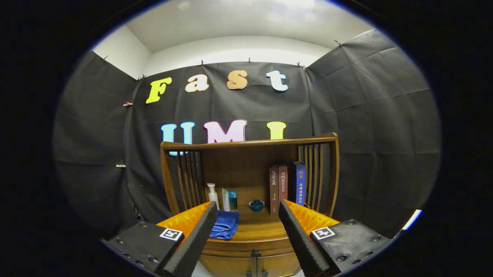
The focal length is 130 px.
How far is the cabinet at (250, 198) from me, looking through this camera? No need to be exact. -> About 661 mm
How far is the books at (283, 183) from me, looking through this camera? No need to be exact. -> About 518 mm
How far is the point at (353, 130) from me, looking through this camera? No need to be exact. -> About 718 mm
How far is the bench at (258, 230) from me, looking through this camera? No need to be exact. -> About 392 mm
How far is the point at (204, 93) from me, looking through this camera? No need to be exact. -> About 1053 mm
How far is the point at (251, 160) from me, looking through this camera? No need to be exact. -> About 689 mm
How far from the camera would you say the point at (261, 72) is? No need to be exact. -> About 1114 mm
